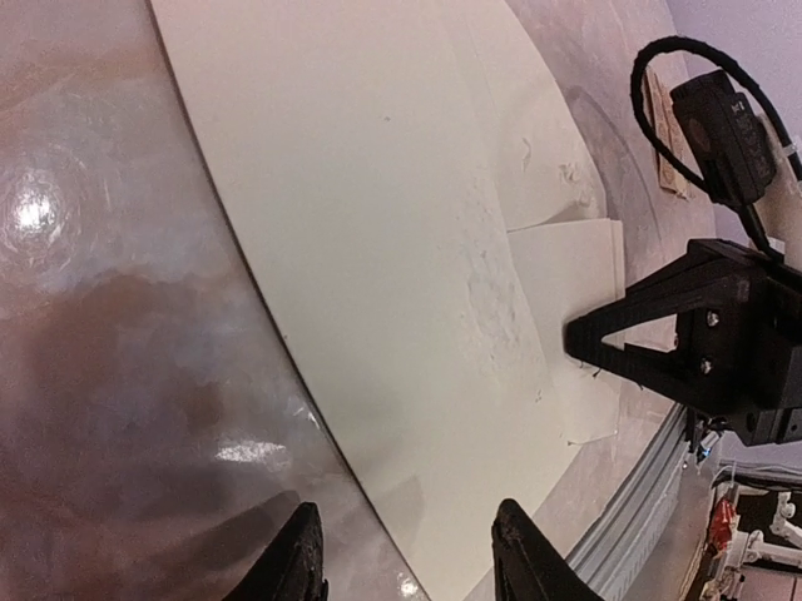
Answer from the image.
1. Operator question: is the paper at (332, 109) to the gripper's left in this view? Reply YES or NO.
YES
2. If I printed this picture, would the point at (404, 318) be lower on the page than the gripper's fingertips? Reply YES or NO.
NO
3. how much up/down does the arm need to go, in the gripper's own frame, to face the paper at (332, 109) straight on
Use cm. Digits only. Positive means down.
-8.5
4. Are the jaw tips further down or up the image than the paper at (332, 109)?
down
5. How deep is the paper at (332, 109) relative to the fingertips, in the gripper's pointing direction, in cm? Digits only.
5.7
